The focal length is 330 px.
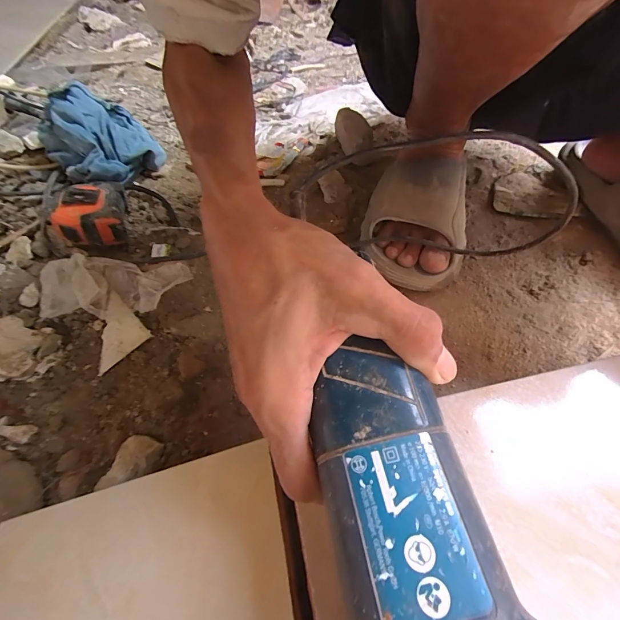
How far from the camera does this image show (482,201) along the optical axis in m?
0.480

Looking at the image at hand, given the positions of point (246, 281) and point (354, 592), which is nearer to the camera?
point (354, 592)

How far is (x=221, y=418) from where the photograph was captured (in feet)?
1.012

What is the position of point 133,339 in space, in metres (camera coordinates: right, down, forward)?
(-0.180, 0.031, 0.339)

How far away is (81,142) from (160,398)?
392mm

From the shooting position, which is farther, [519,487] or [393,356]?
[519,487]

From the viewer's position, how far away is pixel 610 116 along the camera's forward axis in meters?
0.339

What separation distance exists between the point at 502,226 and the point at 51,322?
556mm

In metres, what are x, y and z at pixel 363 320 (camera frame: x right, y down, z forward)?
(0.024, 0.005, 0.147)

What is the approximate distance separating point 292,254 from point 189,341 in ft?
0.782

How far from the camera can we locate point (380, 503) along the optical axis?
0.405 ft

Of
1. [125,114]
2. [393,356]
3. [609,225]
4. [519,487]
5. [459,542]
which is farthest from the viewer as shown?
[125,114]

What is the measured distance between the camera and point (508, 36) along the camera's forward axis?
18.7 cm

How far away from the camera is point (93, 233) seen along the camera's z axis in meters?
0.409

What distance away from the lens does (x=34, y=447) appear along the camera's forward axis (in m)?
0.299

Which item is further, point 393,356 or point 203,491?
point 203,491

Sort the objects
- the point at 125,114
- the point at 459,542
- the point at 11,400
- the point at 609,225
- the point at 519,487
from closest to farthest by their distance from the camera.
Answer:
the point at 459,542 → the point at 519,487 → the point at 11,400 → the point at 609,225 → the point at 125,114

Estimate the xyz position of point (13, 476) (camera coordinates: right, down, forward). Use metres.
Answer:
(-0.243, 0.136, 0.272)

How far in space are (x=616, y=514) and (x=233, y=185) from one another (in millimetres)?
275

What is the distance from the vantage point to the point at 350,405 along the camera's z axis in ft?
0.467

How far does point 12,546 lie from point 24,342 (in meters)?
0.183

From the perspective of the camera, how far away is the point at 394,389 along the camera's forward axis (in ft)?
0.474

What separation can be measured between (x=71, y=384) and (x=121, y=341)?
5.8 cm
